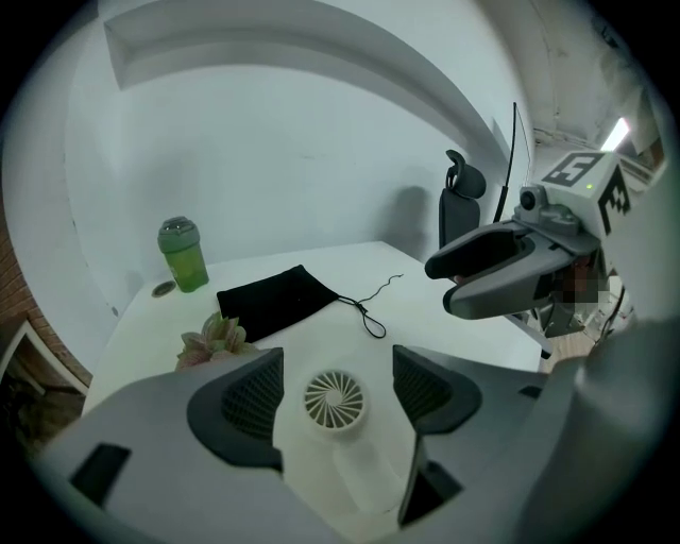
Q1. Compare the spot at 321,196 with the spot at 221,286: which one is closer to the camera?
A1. spot at 221,286

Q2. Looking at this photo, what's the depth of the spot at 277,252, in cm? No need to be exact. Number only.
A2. 52

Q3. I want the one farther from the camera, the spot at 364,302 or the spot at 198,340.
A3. spot at 364,302

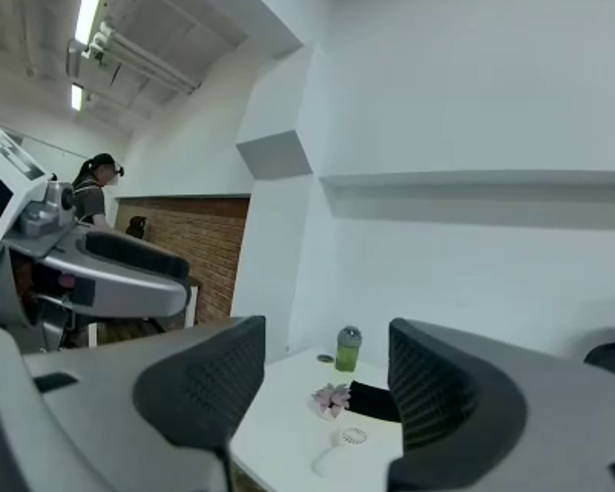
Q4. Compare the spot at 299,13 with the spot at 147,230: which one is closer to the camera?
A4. spot at 299,13

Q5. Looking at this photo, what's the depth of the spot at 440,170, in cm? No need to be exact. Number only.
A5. 65

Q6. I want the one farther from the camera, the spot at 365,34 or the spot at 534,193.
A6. spot at 365,34

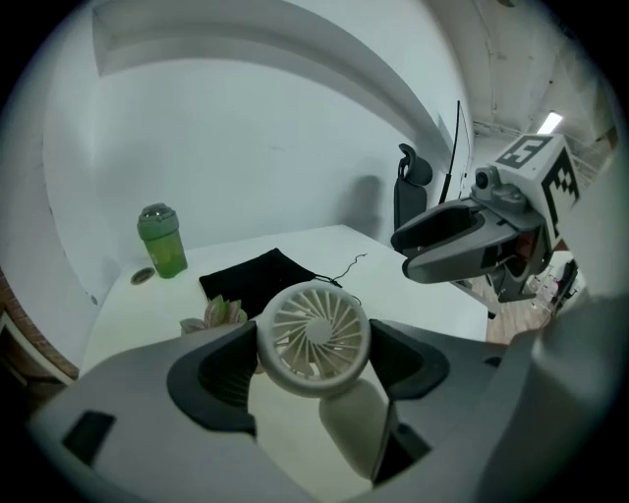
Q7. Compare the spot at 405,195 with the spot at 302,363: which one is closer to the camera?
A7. spot at 302,363

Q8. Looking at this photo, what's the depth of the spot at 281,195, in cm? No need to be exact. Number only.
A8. 52

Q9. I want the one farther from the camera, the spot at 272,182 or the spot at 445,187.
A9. spot at 445,187

